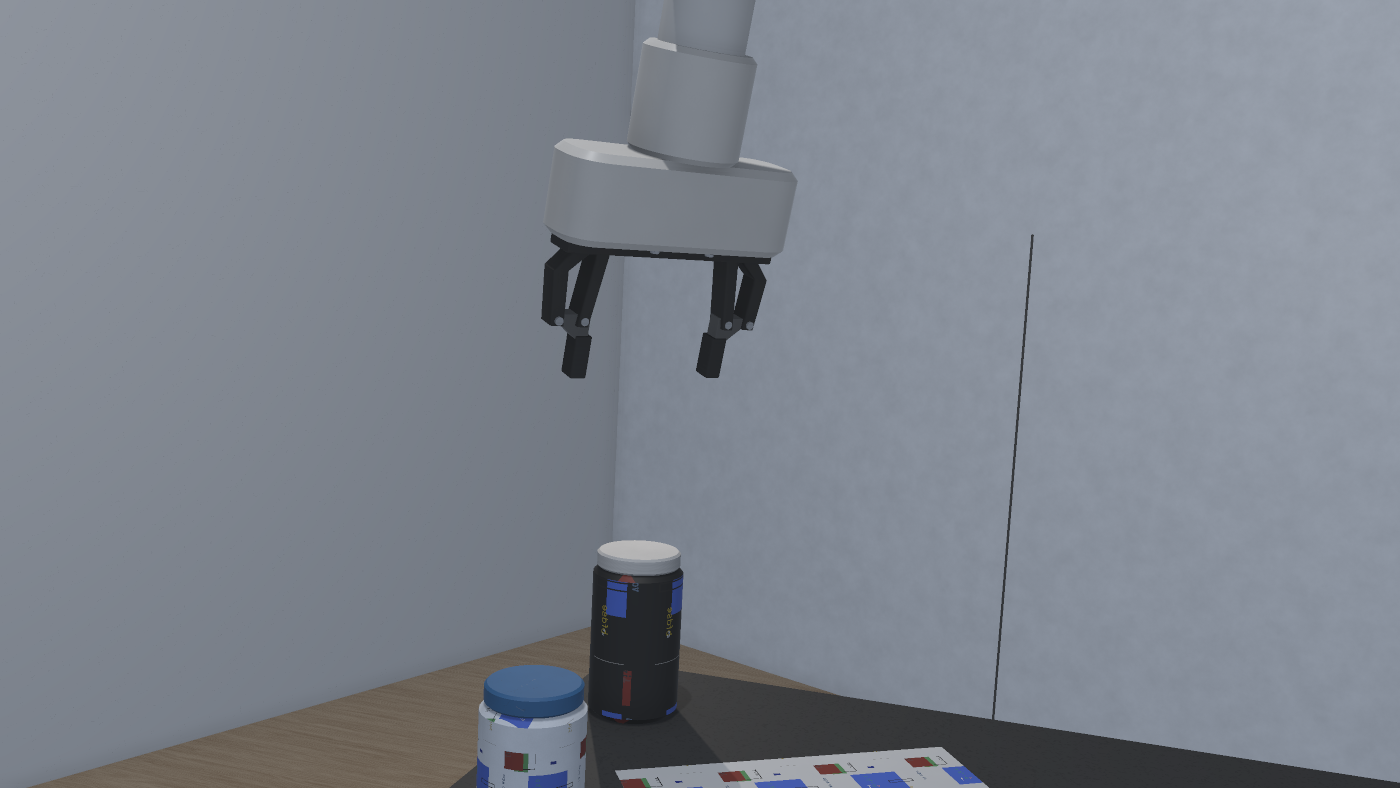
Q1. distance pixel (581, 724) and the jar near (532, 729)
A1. My estimate is 0.04 metres.

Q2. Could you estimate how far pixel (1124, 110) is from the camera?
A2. Looks like 3.15 metres.

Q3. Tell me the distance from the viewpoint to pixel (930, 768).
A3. Looks like 1.05 metres.

